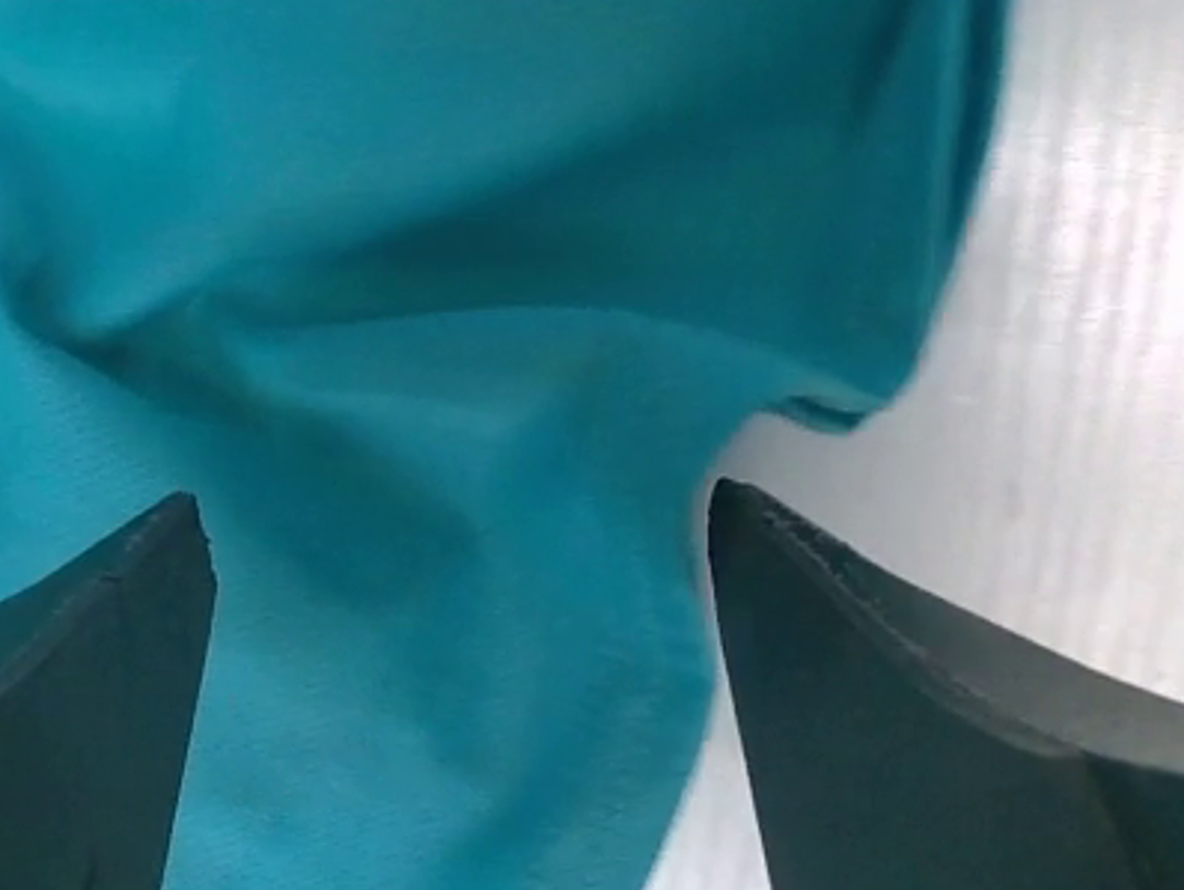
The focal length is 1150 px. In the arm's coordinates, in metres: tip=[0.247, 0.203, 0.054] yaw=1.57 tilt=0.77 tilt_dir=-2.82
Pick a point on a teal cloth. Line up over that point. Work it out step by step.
Teal cloth: pixel (352, 93)
Spot straight below the gripper: (495, 489)
Offset right in the picture: about -0.020 m
Offset up in the picture: about 0.055 m
Picture right, in the arm's axes = (cos(yaw), sin(yaw)) = (cos(1.57), sin(1.57)) = (0.001, 1.000)
Picture up, in the arm's axes = (-sin(yaw), cos(yaw)) = (-1.000, 0.001)
Move = offset right * picture right + offset up * picture up = -0.020 * (0.001, 1.000) + 0.055 * (-1.000, 0.001) = (-0.055, -0.020) m
Goal = tip + move = (0.247, 0.203) + (-0.055, -0.020) = (0.192, 0.183) m
Distance to move = sqrt((-0.055)^2 + (-0.020)^2) = 0.059 m
Lined up before the move (within 0.02 m)? 0.059 >= 0.02, so no
